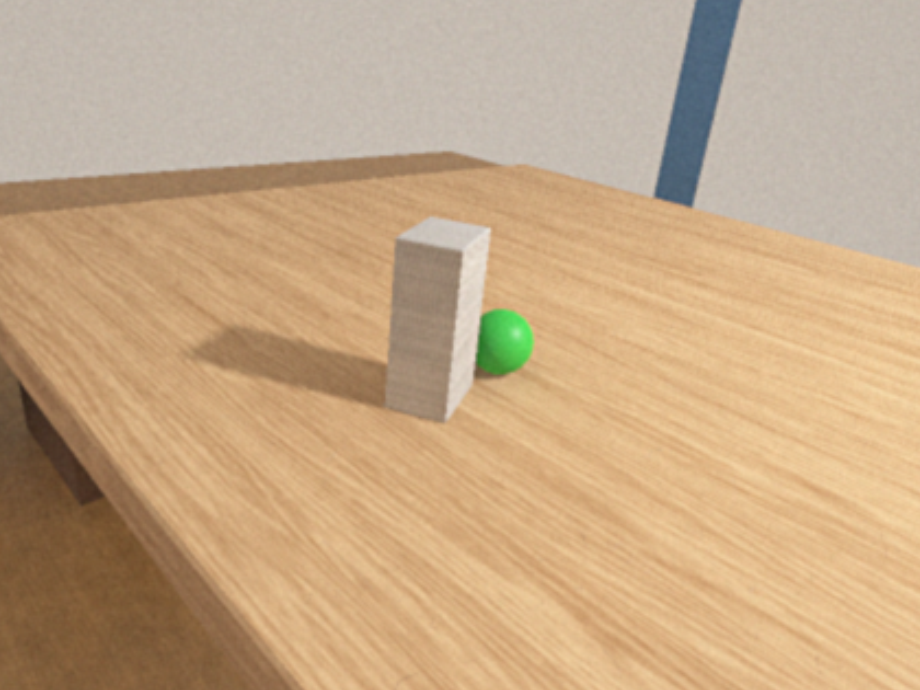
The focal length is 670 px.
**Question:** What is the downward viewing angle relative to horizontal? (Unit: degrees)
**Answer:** ~26°.

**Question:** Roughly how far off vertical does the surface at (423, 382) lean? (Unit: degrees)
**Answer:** ~0°.

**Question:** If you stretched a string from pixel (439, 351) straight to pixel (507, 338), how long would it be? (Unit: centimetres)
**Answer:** ~6 centimetres.

